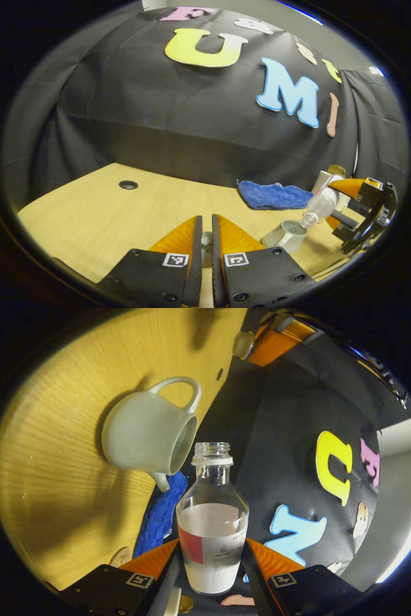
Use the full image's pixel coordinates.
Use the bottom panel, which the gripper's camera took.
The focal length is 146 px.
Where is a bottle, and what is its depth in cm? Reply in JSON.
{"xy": [212, 525], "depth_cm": 9.0}
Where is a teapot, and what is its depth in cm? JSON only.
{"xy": [143, 434], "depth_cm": 6.1}
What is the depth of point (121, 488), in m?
0.11
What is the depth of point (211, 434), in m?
0.47
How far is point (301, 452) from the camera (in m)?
0.47
